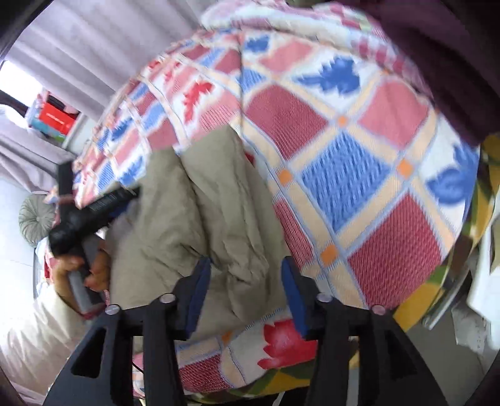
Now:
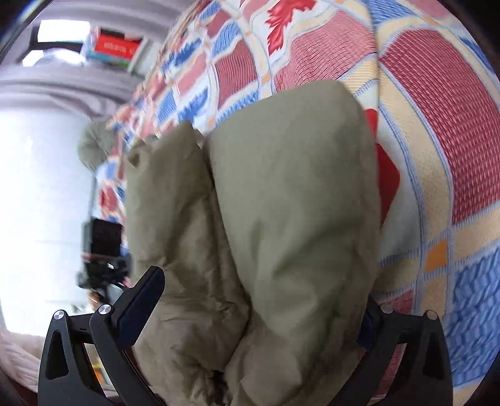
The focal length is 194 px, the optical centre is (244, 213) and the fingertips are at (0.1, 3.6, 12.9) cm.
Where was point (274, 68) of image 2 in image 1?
[188, 134]
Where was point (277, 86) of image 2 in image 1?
[191, 143]
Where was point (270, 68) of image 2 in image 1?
[186, 134]
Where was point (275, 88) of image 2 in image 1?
[191, 143]
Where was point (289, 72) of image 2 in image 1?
[198, 134]
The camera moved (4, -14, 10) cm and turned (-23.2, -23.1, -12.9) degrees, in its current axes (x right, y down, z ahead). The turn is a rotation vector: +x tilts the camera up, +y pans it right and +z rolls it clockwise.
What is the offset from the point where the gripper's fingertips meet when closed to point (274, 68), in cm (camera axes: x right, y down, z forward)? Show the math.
Same point in image 1: (188, 134)
Lens distortion: too large to triangulate
Estimated depth ≈ 21.0 cm
Right of the camera ≈ 4.1 cm
Down from the camera ≈ -20.2 cm
From the fingertips = (right, down, depth) − fingertips = (4.1, -20.2, 21.0) − (0.1, 3.6, 12.9) = (4.0, -23.8, 8.1) cm
Between the fingers? no
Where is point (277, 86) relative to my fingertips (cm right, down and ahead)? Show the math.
Same point in image 1: (191, 143)
Lens distortion: too large to triangulate
Estimated depth ≈ 20.2 cm
Right of the camera ≈ 4.0 cm
Down from the camera ≈ -16.0 cm
From the fingertips = (right, down, depth) − fingertips = (4.0, -16.0, 20.2) − (0.1, 3.6, 12.9) = (3.9, -19.6, 7.3) cm
Between the fingers? no
